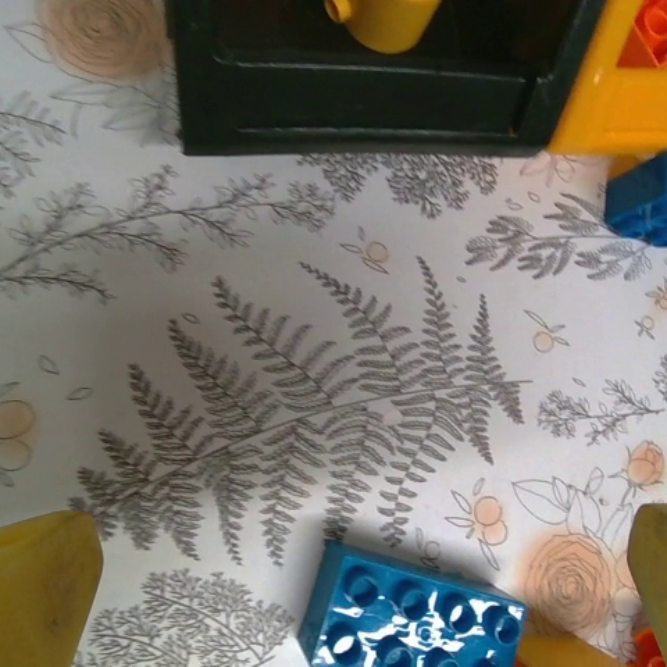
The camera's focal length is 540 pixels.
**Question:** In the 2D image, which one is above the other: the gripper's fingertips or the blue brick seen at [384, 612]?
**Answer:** the gripper's fingertips

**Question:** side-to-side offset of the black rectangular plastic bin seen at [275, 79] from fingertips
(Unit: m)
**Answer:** 0.023 meters left

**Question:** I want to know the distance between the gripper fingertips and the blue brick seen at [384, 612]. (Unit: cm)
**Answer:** ~8.2 centimeters

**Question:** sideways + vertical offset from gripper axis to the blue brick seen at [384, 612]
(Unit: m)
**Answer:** 0.007 meters right, 0.072 meters down

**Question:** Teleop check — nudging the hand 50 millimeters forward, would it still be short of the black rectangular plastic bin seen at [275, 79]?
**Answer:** yes

